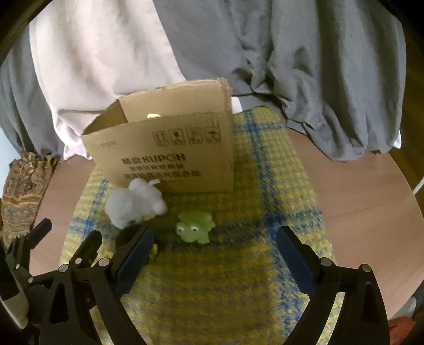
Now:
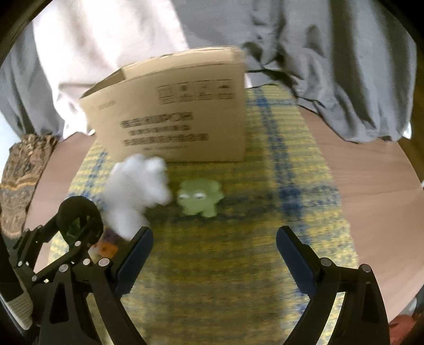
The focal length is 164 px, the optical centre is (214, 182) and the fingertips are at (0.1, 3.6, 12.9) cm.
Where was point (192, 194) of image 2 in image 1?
[188, 226]
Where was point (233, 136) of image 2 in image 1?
[222, 172]
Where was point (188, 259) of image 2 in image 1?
[186, 279]
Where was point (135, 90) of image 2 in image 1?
[133, 133]
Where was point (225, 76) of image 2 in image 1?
[212, 124]
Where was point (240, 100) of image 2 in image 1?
[226, 142]
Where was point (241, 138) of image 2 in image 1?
[229, 172]
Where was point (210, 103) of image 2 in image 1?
[200, 146]
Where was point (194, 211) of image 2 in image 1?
[190, 239]
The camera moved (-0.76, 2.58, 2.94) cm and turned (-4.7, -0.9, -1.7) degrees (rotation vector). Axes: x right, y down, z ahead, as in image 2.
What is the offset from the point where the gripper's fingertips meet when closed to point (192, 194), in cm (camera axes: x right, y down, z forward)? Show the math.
Same point in image 1: (188, 226)
Lens distortion: too large to triangulate
Depth by eye ≈ 17.5 cm
Right of the camera = (x - centre x) · depth / focal length = (192 - 214) · 17.5 / 164 = -2.3 cm
Down from the camera = (y - centre y) · depth / focal length = (194 - 182) · 17.5 / 164 = 1.3 cm
Offset = (right, down, depth) - fingertips = (-2.3, 1.3, 17.5) - (0.1, 3.6, 12.9) = (-2.4, -2.3, 4.6) cm
Is that point where the fingertips would close? no
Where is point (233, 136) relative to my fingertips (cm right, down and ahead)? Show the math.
Same point in image 1: (222, 172)
Lens distortion: small
Corrected for the turn = (222, 172) rotated by (4.7, 0.9, 1.7) degrees = (225, 159)
Shift in y = 159 - 136 = 23 px
Pixels from centre = 159 - 182 = -23 px
Depth = (focal length · move down - pixels from centre · move ahead) / shift = (164 · 2.58 - (-23) · 2.94) / 23 = (423.12 - (-67.62)) / 23 = 490.74 / 23 = 21.3 cm
Right of the camera ≈ 2.5 cm
Down from the camera ≈ -6.2 cm
Offset = (right, down, depth) - fingertips = (2.5, -6.2, 21.3) - (0.1, 3.6, 12.9) = (2.4, -9.8, 8.4) cm
Is that point where the fingertips would close? no
